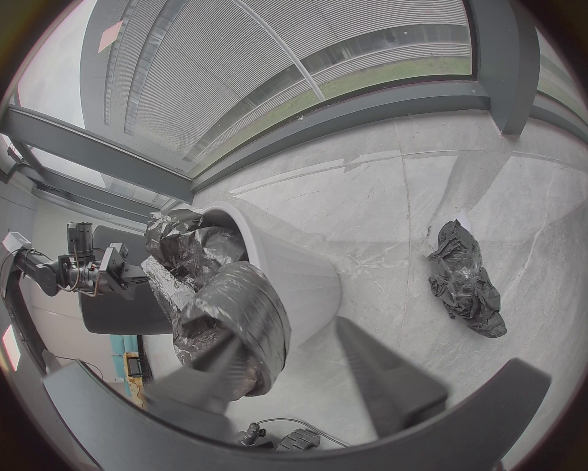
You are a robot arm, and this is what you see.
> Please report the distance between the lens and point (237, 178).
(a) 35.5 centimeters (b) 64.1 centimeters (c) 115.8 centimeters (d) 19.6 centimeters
(b) 64.1 centimeters
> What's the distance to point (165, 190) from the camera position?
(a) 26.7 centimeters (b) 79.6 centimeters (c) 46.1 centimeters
(b) 79.6 centimeters
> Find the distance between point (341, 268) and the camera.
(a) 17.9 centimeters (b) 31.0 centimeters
(b) 31.0 centimeters
